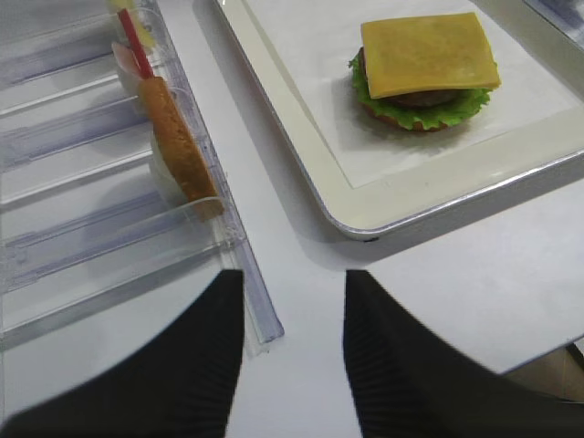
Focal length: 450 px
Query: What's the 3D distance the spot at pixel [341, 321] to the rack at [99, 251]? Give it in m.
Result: 0.180 m
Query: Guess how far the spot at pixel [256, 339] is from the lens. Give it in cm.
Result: 28.0 cm
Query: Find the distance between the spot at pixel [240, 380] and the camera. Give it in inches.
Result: 10.5 in
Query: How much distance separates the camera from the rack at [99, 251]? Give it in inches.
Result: 12.8 in
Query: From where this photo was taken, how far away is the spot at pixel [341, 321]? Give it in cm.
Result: 28.2 cm
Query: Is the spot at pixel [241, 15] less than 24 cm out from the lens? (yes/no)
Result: No
